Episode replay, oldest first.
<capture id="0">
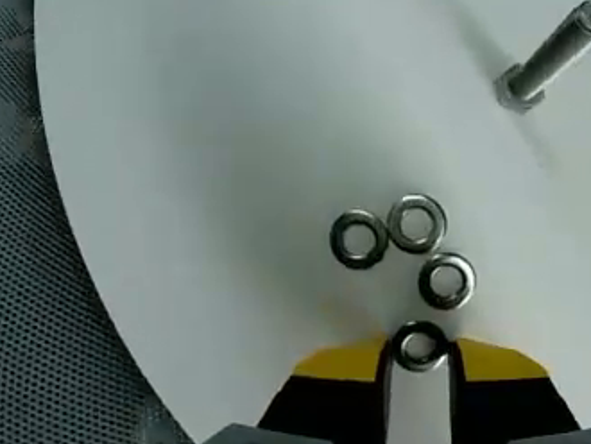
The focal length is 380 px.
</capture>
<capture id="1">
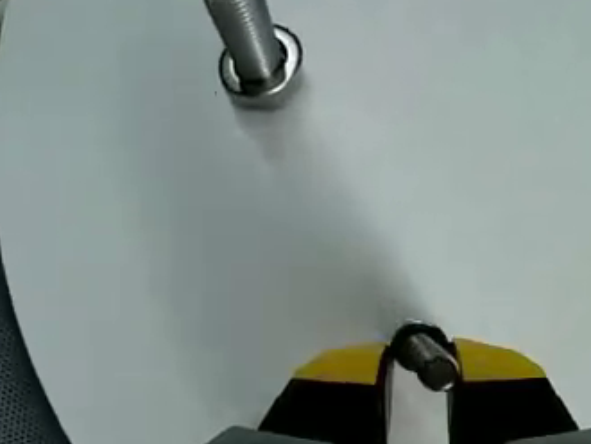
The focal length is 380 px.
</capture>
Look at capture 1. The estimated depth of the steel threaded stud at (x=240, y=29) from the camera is 0.12 m.
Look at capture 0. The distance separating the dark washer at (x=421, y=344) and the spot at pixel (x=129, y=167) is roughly 0.13 m.
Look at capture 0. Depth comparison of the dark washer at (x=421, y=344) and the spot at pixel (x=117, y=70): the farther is the spot at pixel (x=117, y=70).
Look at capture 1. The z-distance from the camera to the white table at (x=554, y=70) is 0.15 m.
